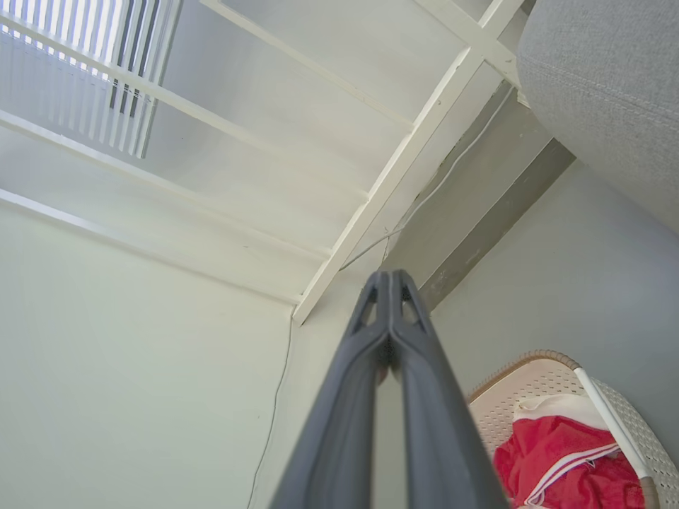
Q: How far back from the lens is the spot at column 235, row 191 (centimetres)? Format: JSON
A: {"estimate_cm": 104.4}
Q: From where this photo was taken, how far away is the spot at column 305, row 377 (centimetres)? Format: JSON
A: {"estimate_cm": 106.8}
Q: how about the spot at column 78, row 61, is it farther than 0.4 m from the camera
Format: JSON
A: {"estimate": true}
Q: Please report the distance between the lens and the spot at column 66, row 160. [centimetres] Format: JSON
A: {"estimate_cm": 90.5}
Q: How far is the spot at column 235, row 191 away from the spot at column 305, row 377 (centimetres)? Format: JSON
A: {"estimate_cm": 59.2}
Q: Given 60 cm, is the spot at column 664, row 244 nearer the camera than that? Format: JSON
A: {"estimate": true}
